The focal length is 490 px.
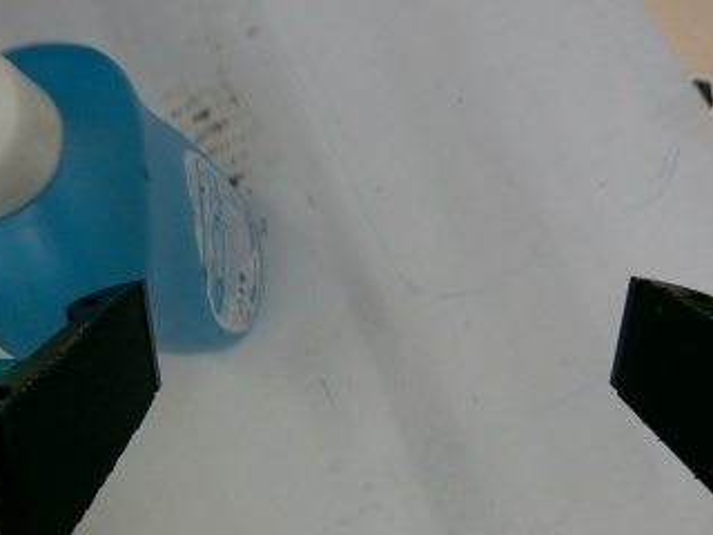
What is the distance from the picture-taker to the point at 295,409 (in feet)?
0.859

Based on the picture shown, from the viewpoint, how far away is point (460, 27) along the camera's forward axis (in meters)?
0.293

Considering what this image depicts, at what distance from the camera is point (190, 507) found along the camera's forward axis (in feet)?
0.834

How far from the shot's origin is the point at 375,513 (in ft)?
0.837

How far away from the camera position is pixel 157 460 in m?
0.257

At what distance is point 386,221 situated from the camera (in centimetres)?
27.6

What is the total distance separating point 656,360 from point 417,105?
228 millimetres

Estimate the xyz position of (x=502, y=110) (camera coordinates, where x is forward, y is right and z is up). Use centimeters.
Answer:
(28.7, 8.5, 9.2)

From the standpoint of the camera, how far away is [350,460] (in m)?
0.259

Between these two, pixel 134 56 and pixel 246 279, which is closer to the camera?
pixel 246 279

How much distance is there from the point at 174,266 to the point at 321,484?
164 mm

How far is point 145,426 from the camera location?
259 millimetres

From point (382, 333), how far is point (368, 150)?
105mm

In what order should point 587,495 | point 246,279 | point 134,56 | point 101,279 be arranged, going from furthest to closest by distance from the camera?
point 134,56 > point 587,495 > point 246,279 > point 101,279

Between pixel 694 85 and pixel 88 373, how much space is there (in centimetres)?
34.5

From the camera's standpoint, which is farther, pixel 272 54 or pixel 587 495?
pixel 272 54

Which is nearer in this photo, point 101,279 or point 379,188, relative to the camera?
point 101,279

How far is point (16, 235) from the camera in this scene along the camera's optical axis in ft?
0.336

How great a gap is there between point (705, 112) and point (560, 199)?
100 millimetres

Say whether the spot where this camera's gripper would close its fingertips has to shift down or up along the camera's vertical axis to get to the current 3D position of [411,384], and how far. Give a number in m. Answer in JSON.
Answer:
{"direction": "down", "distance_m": 0.057}

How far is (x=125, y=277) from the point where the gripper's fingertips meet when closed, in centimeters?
6.3

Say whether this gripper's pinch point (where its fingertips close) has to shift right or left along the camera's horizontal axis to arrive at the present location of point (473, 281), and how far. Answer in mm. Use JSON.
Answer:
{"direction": "right", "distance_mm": 62}

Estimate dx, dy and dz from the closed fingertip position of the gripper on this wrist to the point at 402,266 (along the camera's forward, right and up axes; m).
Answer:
(0.161, 0.022, 0.007)

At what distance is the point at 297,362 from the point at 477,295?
0.106 meters

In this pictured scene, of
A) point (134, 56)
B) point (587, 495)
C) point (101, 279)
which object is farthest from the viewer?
point (134, 56)

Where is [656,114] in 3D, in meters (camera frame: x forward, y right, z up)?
(0.287, 0.173, 0.088)

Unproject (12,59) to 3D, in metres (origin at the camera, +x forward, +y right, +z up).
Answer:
(0.116, -0.087, 0.052)
